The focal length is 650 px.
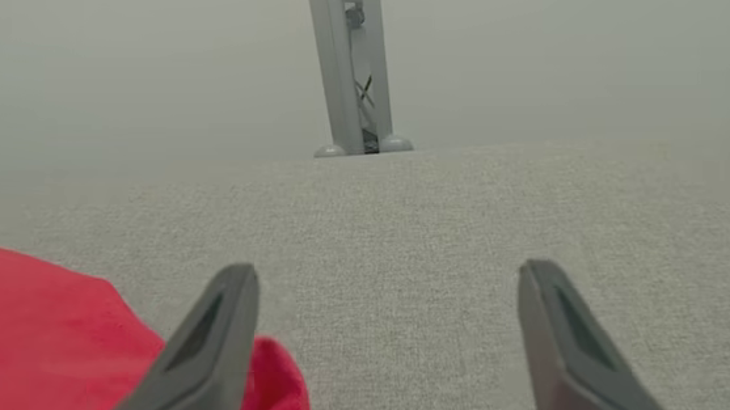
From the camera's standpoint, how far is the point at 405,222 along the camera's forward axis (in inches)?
13.74

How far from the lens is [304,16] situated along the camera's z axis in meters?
0.682

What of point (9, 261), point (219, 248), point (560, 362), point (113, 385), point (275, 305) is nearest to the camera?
point (560, 362)

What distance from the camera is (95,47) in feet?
2.299

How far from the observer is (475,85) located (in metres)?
0.718

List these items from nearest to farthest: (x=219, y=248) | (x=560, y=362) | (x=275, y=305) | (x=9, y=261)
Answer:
(x=560, y=362), (x=9, y=261), (x=275, y=305), (x=219, y=248)

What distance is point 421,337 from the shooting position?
0.265 meters

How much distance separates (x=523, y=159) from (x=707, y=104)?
424mm

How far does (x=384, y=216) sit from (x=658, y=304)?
148 millimetres

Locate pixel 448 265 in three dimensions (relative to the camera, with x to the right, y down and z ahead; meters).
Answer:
(0.040, 0.029, 0.307)

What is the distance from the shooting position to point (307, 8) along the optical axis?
2.227ft

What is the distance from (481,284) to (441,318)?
1.16 inches

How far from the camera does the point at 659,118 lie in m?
0.719

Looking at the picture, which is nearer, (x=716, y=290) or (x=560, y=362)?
(x=560, y=362)

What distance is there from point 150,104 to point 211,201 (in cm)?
38.2

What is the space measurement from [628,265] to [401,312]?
0.357 ft

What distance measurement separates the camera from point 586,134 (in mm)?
736

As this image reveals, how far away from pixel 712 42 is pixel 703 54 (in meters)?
0.014

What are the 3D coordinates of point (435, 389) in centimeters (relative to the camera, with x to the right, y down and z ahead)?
(2.7, 7.0, 24.0)

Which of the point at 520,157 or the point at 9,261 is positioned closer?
the point at 9,261

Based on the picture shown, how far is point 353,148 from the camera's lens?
758mm

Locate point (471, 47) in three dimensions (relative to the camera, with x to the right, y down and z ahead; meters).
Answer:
(0.114, -0.170, 0.698)

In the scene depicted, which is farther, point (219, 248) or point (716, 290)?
point (219, 248)
